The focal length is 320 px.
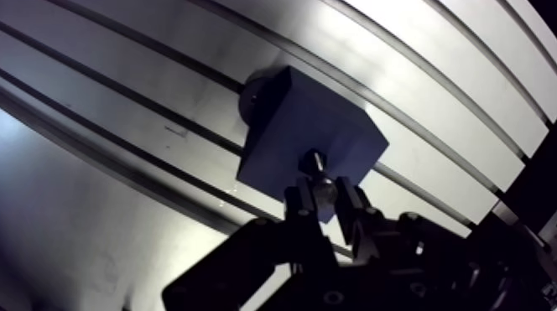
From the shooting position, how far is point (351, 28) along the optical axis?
0.769 ft

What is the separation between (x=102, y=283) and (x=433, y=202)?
413mm

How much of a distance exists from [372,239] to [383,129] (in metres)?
0.176

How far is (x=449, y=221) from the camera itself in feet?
1.036

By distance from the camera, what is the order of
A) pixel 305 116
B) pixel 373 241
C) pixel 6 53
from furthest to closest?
pixel 6 53
pixel 305 116
pixel 373 241

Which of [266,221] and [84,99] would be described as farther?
[84,99]

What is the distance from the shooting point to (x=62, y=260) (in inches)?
13.26

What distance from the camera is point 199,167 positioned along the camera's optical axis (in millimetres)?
289

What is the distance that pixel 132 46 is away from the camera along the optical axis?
240mm

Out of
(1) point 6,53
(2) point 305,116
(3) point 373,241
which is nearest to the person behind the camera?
(3) point 373,241

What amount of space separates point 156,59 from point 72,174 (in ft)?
0.499

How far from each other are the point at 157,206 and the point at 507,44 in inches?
14.57

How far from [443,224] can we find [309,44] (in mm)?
239

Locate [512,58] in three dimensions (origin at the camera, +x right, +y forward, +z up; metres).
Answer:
(0.223, 0.235, 0.092)

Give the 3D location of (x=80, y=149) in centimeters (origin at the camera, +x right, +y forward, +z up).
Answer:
(-19.7, 27.7, 0.6)

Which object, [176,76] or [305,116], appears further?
[176,76]

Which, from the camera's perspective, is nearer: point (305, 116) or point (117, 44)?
point (305, 116)

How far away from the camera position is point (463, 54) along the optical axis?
0.781 feet

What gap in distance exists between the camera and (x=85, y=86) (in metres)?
0.255

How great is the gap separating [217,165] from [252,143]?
3.40 inches

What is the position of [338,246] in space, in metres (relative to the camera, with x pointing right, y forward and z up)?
(0.065, 0.332, -0.097)

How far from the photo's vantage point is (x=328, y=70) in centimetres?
25.5

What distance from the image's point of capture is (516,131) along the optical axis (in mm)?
267
